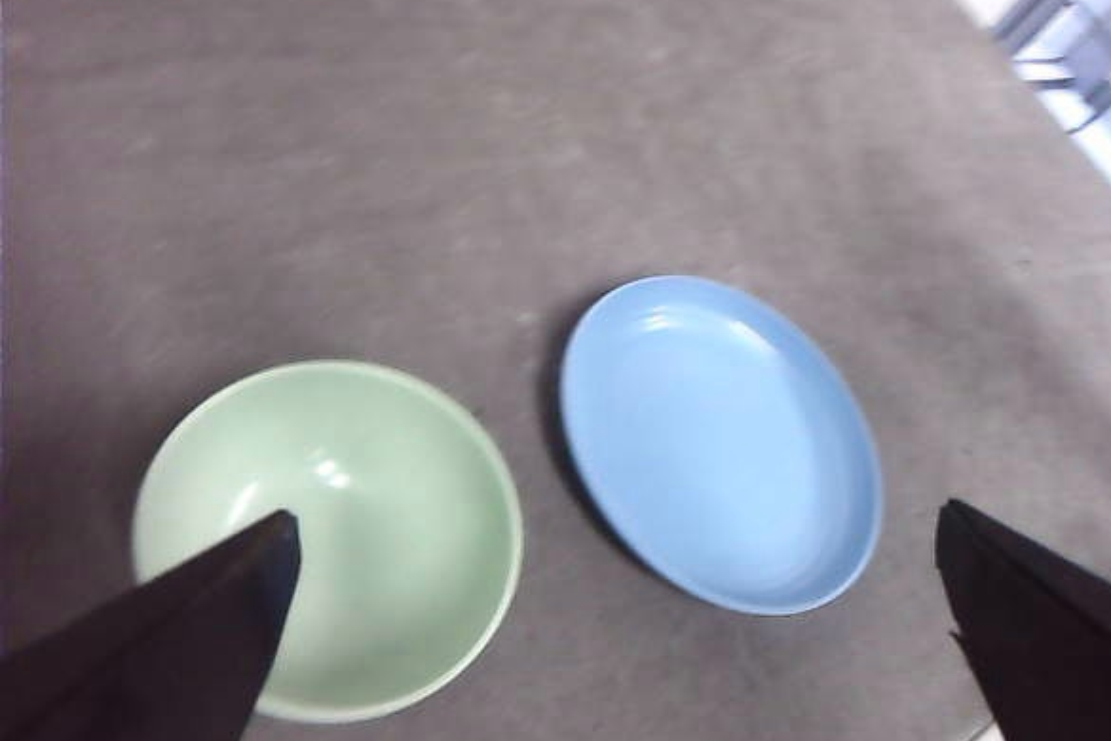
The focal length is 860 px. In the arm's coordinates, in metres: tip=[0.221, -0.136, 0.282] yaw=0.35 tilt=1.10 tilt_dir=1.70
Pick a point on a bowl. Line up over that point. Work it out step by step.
Bowl: pixel (327, 534)
Where the gripper would land: below the image
Error right in the image: about -0.024 m
Error up in the image: about 0.110 m
Image right, in the arm's axes = (cos(yaw), sin(yaw)) = (cos(0.35), sin(0.35)) = (0.939, 0.343)
Image up, in the arm's axes = (-sin(yaw), cos(yaw)) = (-0.343, 0.939)
Move = error right * image right + error up * image up = -0.024 * (0.939, 0.343) + 0.110 * (-0.343, 0.939) = (-0.060, 0.095) m
New position = tip + move = (0.221, -0.136) + (-0.060, 0.095) = (0.161, -0.041) m
Length of the move = sqrt((-0.060)^2 + 0.095^2) = 0.112 m
Lined up already (within 0.02 m)? 0.112 >= 0.02, so no
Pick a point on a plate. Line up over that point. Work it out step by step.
Plate: pixel (724, 441)
Where the gripper would land: below the image
Error right in the image: about 0.176 m
Error up in the image: about 0.206 m
Image right, in the arm's axes = (cos(yaw), sin(yaw)) = (cos(0.35), sin(0.35)) = (0.939, 0.343)
Image up, in the arm's axes = (-sin(yaw), cos(yaw)) = (-0.343, 0.939)
Move = error right * image right + error up * image up = 0.176 * (0.939, 0.343) + 0.206 * (-0.343, 0.939) = (0.095, 0.254) m
New position = tip + move = (0.221, -0.136) + (0.095, 0.254) = (0.316, 0.118) m
Length of the move = sqrt(0.095^2 + 0.254^2) = 0.271 m
Lined up already (within 0.02 m)? 0.271 >= 0.02, so no
